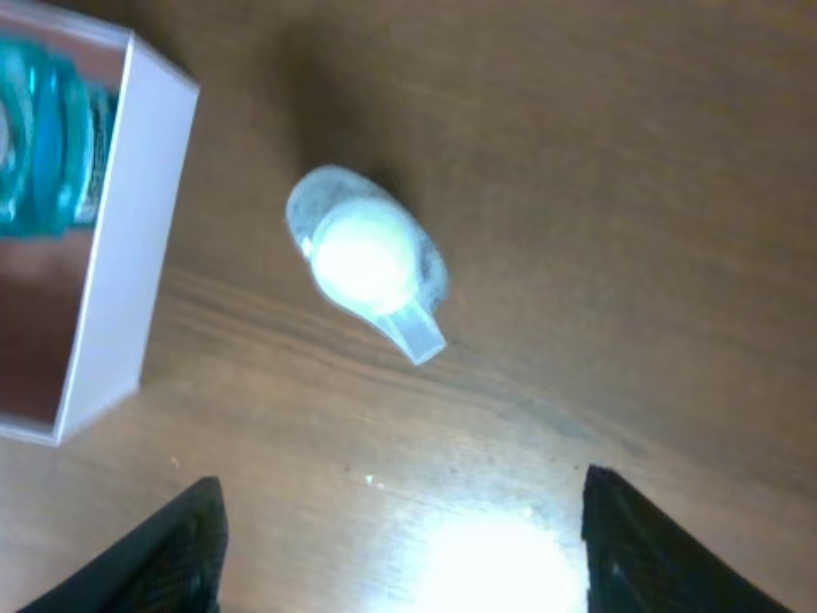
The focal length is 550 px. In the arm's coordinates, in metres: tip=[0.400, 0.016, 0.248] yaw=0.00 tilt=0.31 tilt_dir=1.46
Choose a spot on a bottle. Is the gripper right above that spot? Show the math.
Bottle: at (4, 126)
Going straight down, the gripper lands at: (369, 310)
Error right in the picture ≈ -0.126 m
Error up in the picture ≈ 0.083 m
Picture right, in the arm's axes = (cos(yaw), sin(yaw)) = (cos(0.00), sin(0.00)) = (1.000, 0.000)
Picture up, in the arm's axes = (-sin(yaw), cos(yaw)) = (0.000, 1.000)
Move = error right * picture right + error up * picture up = -0.126 * (1.000, 0.000) + 0.083 * (0.000, 1.000) = (-0.126, 0.083) m
Target = tip + move = (0.400, 0.016) + (-0.126, 0.083) = (0.274, 0.099) m
Distance to move = sqrt((-0.126)^2 + 0.083^2) = 0.151 m
Lined up (within 0.02 m)? 0.151 >= 0.02, so no
